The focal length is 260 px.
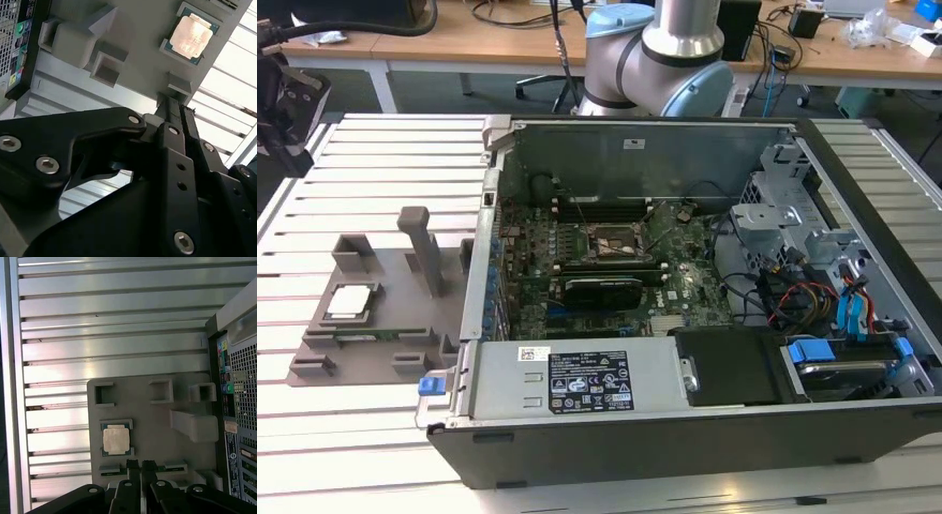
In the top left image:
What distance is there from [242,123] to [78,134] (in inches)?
13.96

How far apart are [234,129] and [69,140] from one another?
0.36 m

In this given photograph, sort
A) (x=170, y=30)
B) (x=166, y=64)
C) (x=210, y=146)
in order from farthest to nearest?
(x=166, y=64) > (x=170, y=30) > (x=210, y=146)

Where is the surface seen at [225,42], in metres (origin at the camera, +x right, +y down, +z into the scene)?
(0.124, -0.110, 0.322)

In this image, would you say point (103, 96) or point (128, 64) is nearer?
point (128, 64)

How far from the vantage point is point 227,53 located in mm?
335

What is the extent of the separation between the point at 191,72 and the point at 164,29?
6.7 cm

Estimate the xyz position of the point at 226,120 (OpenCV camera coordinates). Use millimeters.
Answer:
(151, -12, 388)

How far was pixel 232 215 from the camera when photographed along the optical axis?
0.252ft

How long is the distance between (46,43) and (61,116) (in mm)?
258

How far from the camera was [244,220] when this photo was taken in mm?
76

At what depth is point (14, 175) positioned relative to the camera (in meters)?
0.07

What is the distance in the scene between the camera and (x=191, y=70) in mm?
349

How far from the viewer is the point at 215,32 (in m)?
0.31

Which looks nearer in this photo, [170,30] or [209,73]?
[170,30]

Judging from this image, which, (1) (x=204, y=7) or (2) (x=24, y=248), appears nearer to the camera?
(2) (x=24, y=248)

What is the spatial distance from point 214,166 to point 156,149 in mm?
26

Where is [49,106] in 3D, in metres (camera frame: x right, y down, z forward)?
(-0.120, -0.035, 0.417)

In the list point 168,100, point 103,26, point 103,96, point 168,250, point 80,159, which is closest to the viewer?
point 168,250

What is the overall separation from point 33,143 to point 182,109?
3.94 inches

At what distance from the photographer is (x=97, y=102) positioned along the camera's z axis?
0.40 metres

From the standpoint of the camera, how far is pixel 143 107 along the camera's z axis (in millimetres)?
396

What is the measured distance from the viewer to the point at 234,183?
0.10 m
